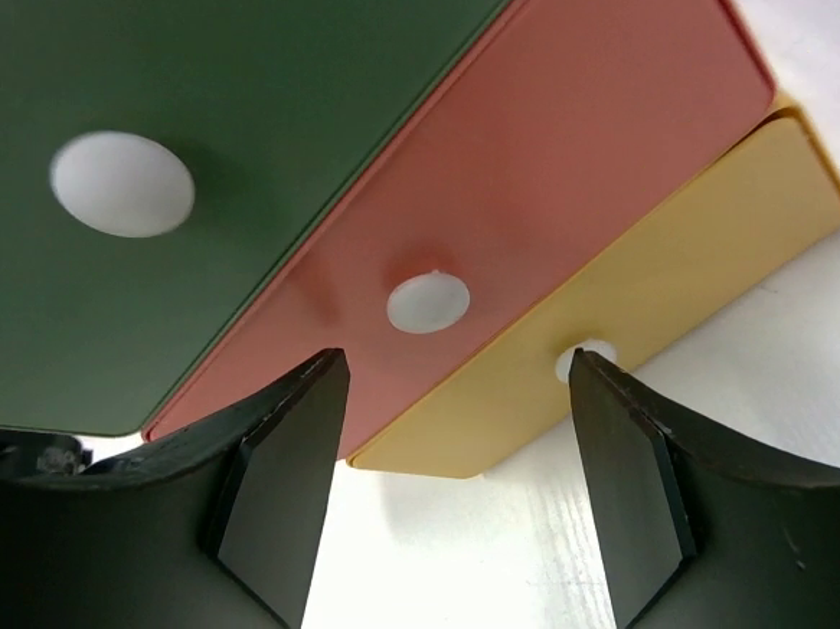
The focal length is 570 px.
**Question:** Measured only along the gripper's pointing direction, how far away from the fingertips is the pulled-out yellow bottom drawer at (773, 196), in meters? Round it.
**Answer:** 0.04 meters

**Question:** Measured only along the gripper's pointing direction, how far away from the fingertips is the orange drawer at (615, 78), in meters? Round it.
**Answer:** 0.02 meters

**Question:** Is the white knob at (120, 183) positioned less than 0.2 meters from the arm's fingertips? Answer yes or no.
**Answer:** yes

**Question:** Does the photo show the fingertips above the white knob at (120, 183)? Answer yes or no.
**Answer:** no

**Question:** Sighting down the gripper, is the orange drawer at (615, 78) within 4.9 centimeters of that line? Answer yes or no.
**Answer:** no

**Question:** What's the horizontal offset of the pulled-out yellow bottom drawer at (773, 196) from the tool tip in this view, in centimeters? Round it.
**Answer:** 9 centimeters to the right

